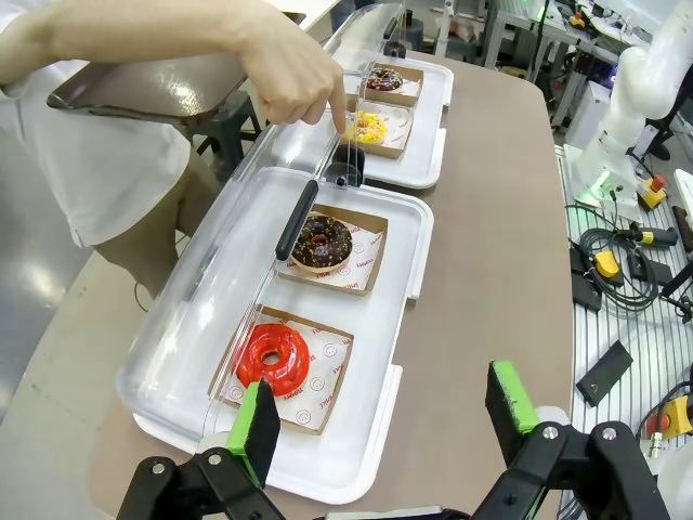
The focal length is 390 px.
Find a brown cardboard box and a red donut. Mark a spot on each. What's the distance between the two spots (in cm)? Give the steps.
Brown cardboard box: at (376, 224), depth ≈ 59.9 cm
Red donut: at (273, 338), depth ≈ 46.8 cm
Gap in the image plane ≈ 20.4 cm
Depth gap = 59.9 − 46.8 = 13.1 cm
Straight-line distance = √(gap in the image plane² + depth gap²) = √(20.4² + 13.1²) = 24.2 cm
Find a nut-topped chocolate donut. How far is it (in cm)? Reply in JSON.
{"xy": [323, 244], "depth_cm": 55.7}
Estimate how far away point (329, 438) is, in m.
0.422
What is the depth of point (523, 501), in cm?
6.4
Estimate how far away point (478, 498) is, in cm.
41.2
